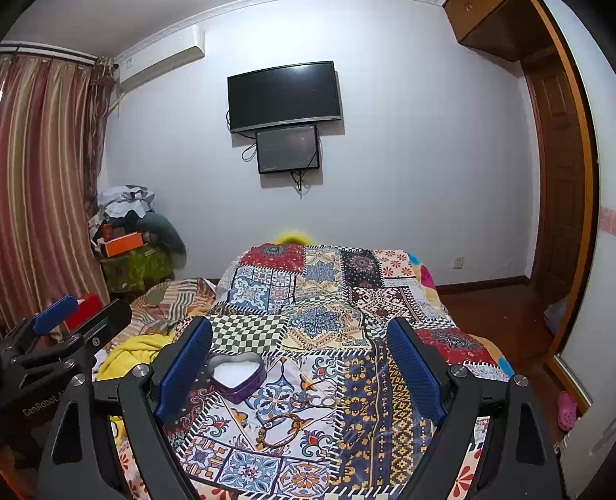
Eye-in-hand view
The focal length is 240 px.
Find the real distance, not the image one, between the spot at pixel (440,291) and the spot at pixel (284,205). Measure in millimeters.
Approximately 1341 mm.
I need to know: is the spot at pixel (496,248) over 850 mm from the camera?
yes
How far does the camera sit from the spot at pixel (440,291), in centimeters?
168.5 cm, roughly.
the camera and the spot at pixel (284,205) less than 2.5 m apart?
yes
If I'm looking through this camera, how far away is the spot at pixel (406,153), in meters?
The spot at pixel (406,153) sits about 1.448 m away.
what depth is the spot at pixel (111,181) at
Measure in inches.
64.3 in, roughly.
